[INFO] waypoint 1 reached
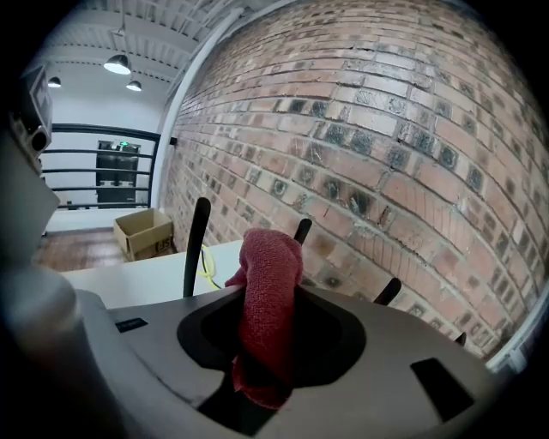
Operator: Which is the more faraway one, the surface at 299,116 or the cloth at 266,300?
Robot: Comparing the cloth at 266,300 and the surface at 299,116, the more distant object is the surface at 299,116.
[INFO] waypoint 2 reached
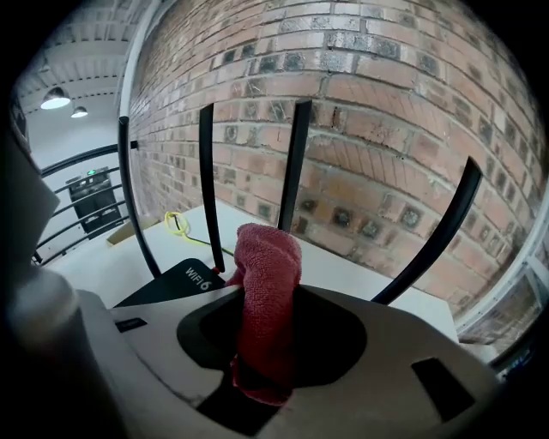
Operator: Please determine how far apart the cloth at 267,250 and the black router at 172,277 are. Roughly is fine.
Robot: The segment joining the cloth at 267,250 and the black router at 172,277 has a length of 141 millimeters.
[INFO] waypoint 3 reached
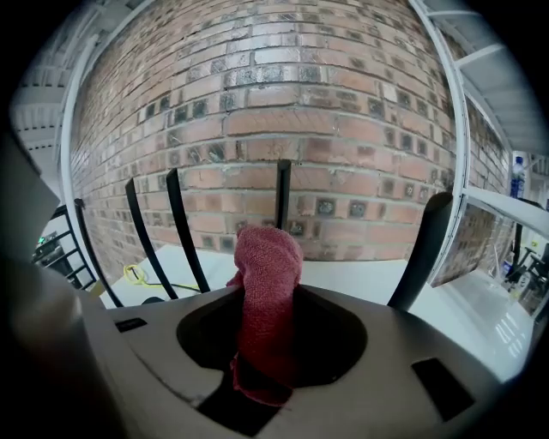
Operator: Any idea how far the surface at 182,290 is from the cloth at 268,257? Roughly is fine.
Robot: The actual distance between the surface at 182,290 and the cloth at 268,257 is close to 267 millimeters.
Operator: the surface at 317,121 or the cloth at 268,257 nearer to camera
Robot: Depth-wise, of the surface at 317,121 and the cloth at 268,257, the nearer is the cloth at 268,257.
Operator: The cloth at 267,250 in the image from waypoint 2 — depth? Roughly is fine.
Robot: The cloth at 267,250 in the image from waypoint 2 appears at a camera distance of 93 millimeters.
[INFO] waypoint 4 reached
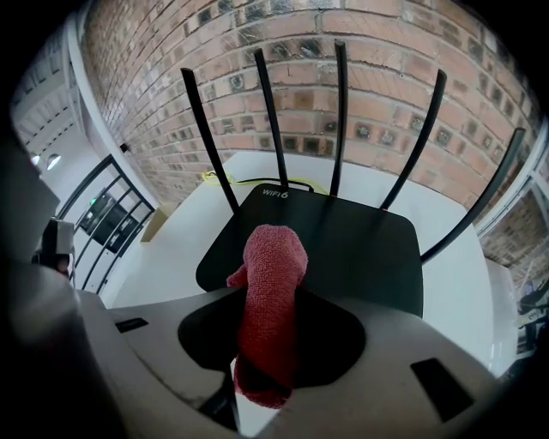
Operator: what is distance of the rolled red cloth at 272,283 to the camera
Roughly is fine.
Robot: The distance from the camera to the rolled red cloth at 272,283 is 78 millimeters.
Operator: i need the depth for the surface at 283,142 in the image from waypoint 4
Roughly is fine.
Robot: The surface at 283,142 in the image from waypoint 4 is at a depth of 354 millimeters.
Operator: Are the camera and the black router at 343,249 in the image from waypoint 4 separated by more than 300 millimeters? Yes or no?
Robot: No.
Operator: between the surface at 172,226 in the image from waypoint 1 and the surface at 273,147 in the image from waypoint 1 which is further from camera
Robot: Comparing the surface at 172,226 in the image from waypoint 1 with the surface at 273,147 in the image from waypoint 1, the object at greater depth is the surface at 172,226 in the image from waypoint 1.
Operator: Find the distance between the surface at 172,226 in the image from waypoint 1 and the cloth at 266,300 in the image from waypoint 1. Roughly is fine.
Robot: Between the surface at 172,226 in the image from waypoint 1 and the cloth at 266,300 in the image from waypoint 1, the distance is 1369 millimeters.
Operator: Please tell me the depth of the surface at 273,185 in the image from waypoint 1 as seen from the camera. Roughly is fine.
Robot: The surface at 273,185 in the image from waypoint 1 lies at roughly 367 millimeters from the camera.
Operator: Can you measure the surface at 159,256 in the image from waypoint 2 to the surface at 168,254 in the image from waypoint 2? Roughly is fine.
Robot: The estimated distance from the surface at 168,254 in the image from waypoint 2 to the surface at 159,256 in the image from waypoint 2 is 20 millimeters.
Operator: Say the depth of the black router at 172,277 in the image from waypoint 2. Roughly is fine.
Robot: The distance between the lens and the black router at 172,277 in the image from waypoint 2 is 132 millimeters.
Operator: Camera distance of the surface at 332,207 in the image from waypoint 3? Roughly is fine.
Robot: The distance between the lens and the surface at 332,207 in the image from waypoint 3 is 289 millimeters.
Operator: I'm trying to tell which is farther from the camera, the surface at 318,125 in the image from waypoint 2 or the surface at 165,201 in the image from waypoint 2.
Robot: Of the pair the surface at 318,125 in the image from waypoint 2 and the surface at 165,201 in the image from waypoint 2, the one farther out is the surface at 165,201 in the image from waypoint 2.
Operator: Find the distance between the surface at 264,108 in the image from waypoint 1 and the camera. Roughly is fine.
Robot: The z-distance from the camera to the surface at 264,108 in the image from waypoint 1 is 376 millimeters.
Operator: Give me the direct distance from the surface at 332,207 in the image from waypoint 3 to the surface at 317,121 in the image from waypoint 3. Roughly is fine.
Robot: The direct distance between the surface at 332,207 in the image from waypoint 3 and the surface at 317,121 in the image from waypoint 3 works out to 196 millimeters.
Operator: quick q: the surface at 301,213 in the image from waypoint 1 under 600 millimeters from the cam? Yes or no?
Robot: Yes.
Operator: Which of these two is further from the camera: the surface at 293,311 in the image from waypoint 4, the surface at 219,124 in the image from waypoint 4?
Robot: Seen from the camera, of the surface at 293,311 in the image from waypoint 4 and the surface at 219,124 in the image from waypoint 4 the further one is the surface at 219,124 in the image from waypoint 4.
